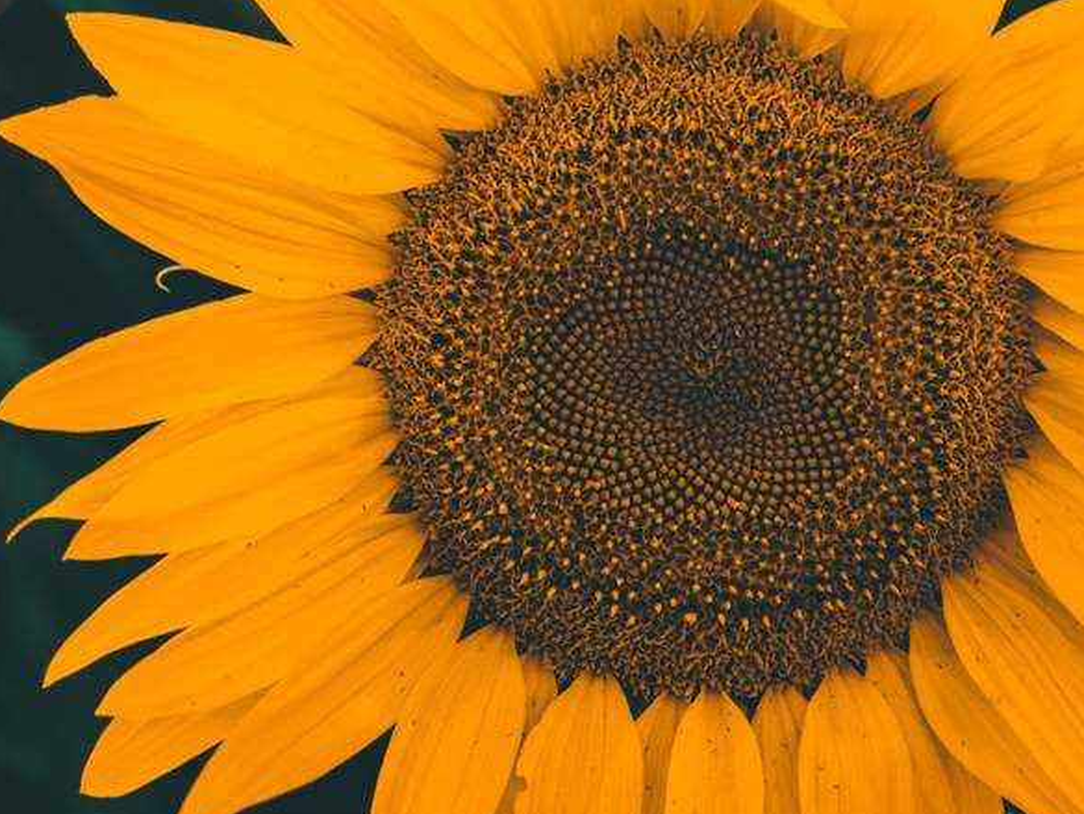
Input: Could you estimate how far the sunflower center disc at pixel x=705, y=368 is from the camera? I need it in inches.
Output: About 22.4 inches.
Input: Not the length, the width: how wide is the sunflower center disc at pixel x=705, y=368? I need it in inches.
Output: About 4.2 inches.
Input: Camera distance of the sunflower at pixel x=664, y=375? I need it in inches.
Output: About 22.7 inches.
